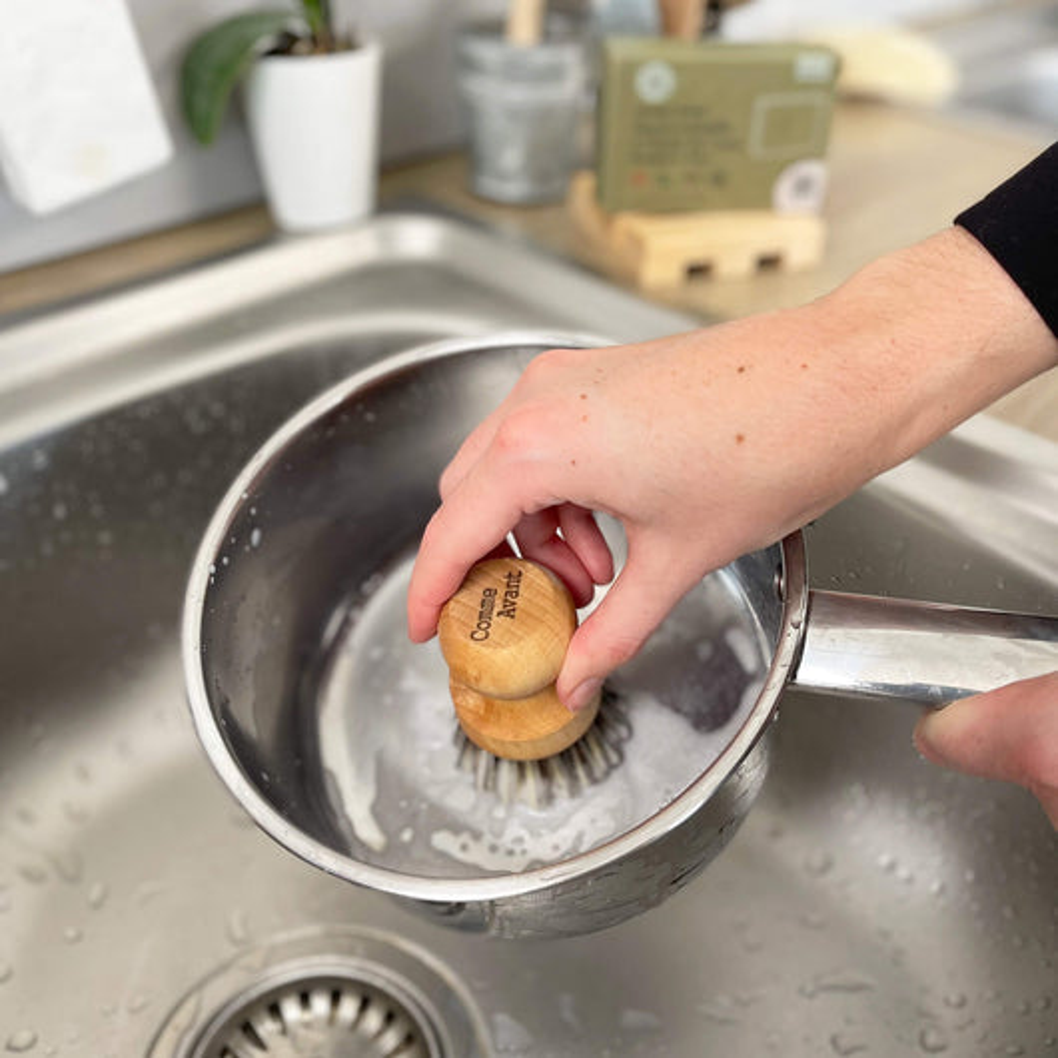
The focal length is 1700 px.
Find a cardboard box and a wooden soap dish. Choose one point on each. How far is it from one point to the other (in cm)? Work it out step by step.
Cardboard box: pixel (713, 126), depth ≈ 76.0 cm
Wooden soap dish: pixel (689, 240), depth ≈ 76.0 cm
Offset in the image plane ≈ 5.2 cm
Depth offset = 76.0 - 76.0 = 0.0 cm
Straight-line distance = √(offset in the image plane² + depth offset²) = √(5.2² + 0.0²) = 5.2 cm
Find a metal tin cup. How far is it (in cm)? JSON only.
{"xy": [522, 114], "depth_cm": 81.3}
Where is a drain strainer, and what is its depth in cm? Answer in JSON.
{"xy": [326, 1003], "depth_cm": 67.2}
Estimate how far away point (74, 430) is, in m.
0.722
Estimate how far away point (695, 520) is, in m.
0.532
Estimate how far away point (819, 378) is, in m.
0.526
